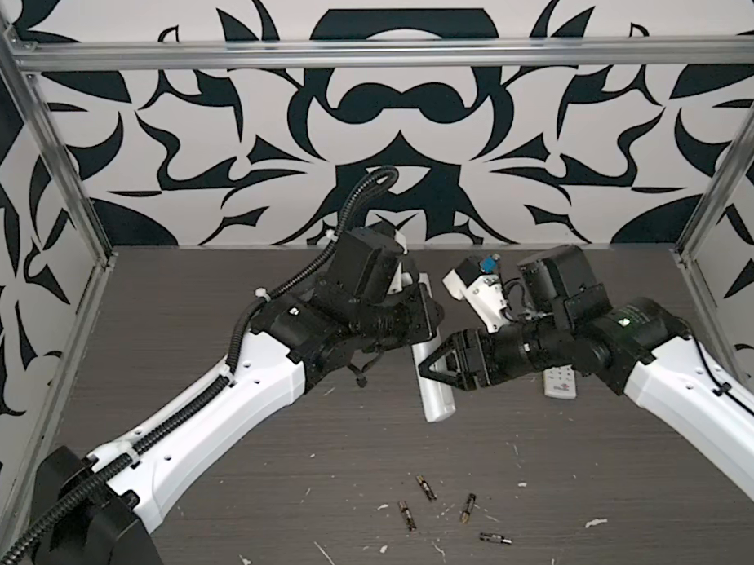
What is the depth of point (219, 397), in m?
0.50
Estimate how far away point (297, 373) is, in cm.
53.2
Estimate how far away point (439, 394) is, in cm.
73.8
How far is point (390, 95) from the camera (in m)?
1.03
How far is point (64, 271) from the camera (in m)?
1.12
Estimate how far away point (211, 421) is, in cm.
48.7
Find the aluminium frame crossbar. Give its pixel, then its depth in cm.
(494, 53), 93.5 cm
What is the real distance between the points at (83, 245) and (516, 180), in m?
0.86
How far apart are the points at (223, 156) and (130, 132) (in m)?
0.16
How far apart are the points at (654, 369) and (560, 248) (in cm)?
14.6
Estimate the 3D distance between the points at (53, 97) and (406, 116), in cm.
58.5
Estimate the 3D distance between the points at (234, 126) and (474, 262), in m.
0.58
